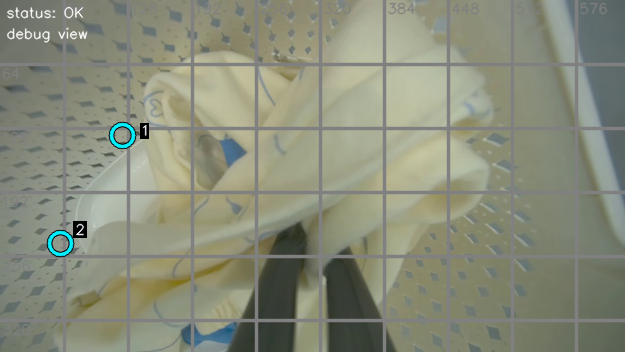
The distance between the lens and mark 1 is 0.143 metres.
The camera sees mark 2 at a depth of 0.165 metres.
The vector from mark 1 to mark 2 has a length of 0.102 metres.
